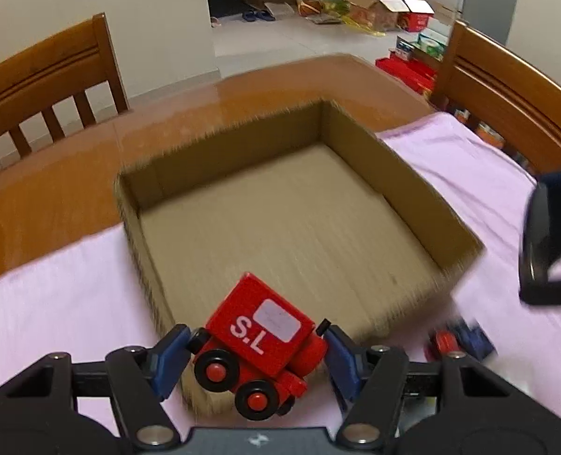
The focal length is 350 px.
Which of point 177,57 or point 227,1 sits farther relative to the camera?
point 227,1

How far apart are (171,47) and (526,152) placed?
192.2 centimetres

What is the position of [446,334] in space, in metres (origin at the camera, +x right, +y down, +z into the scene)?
(0.137, 0.085, 0.252)

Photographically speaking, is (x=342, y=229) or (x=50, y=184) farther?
(x=50, y=184)

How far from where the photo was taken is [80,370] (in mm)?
84

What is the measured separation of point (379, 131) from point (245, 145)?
205mm

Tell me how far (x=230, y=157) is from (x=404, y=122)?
0.903ft

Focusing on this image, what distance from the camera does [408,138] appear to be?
44.9 centimetres

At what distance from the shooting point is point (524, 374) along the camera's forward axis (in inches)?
9.86

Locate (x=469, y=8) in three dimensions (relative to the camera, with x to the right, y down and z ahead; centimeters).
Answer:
(115.8, -134.2, 158.0)

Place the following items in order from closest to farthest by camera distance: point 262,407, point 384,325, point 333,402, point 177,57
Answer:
1. point 262,407
2. point 384,325
3. point 333,402
4. point 177,57

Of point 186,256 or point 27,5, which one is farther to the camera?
point 27,5

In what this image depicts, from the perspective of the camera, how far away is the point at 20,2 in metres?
1.10

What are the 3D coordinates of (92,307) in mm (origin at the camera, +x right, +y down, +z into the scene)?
(-180, 75, 295)

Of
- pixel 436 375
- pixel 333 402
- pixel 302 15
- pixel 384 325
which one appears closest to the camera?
pixel 436 375

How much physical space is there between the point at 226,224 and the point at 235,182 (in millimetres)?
59

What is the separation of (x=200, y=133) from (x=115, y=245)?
204 mm

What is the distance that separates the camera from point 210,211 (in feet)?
1.16

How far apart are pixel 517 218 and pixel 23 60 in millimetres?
894

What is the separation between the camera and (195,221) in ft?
1.13

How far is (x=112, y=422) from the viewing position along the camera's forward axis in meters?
0.23

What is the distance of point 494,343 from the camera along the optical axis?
273mm

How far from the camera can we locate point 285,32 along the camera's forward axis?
2.67m
